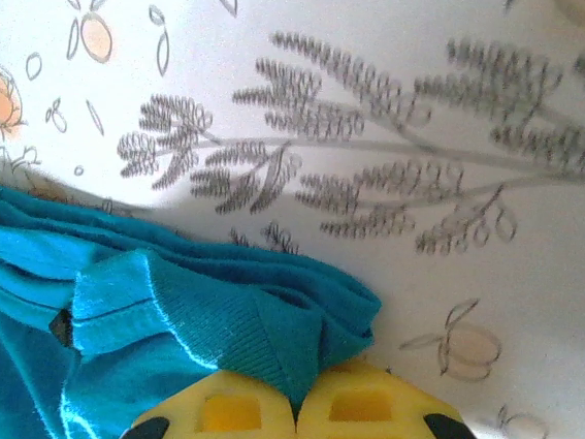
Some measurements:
Judging by eye, pixel x=223, y=342 is 7.5 cm from the camera.
Judging by eye, pixel x=497, y=234 is 6.5 cm from the camera.
Judging by eye, pixel x=381, y=344 is 8.5 cm from the camera.
Judging by eye, pixel x=126, y=386 is 10.3 cm from the camera.
Judging by eye, pixel x=156, y=201 is 9.9 cm from the camera.
Judging by eye, pixel x=41, y=143 is 11.1 cm from the camera.
The direct distance between pixel x=497, y=234 and pixel x=431, y=181 works out to 1.4 cm.
